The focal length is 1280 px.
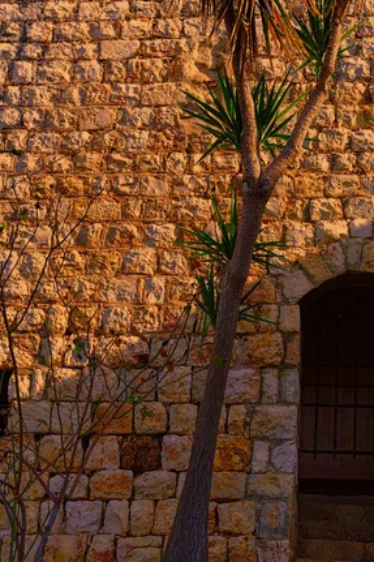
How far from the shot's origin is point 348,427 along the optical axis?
32.5 feet

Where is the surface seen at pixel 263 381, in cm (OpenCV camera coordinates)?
(51, 67, 856)

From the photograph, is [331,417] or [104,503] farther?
[331,417]

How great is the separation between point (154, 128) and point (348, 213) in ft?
5.19

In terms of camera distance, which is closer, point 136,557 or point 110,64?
point 136,557

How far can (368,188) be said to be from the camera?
355 inches

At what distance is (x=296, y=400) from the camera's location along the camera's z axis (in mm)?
8515

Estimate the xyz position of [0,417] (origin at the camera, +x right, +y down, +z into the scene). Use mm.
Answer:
(-1294, 951, 8926)

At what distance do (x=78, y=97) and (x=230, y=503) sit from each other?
331 cm

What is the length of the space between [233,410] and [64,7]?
11.5ft

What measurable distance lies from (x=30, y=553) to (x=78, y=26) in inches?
159

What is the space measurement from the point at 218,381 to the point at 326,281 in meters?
1.68

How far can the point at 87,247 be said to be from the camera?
30.0 ft

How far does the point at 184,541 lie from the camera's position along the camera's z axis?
727 cm

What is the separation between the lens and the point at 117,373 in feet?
28.5

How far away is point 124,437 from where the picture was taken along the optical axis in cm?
857

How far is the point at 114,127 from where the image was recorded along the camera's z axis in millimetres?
9463

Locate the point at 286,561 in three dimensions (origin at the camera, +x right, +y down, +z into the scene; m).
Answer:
(0.62, 1.76, 8.01)

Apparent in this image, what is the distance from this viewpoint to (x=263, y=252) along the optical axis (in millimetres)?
8970

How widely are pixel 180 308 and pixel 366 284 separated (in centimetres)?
137
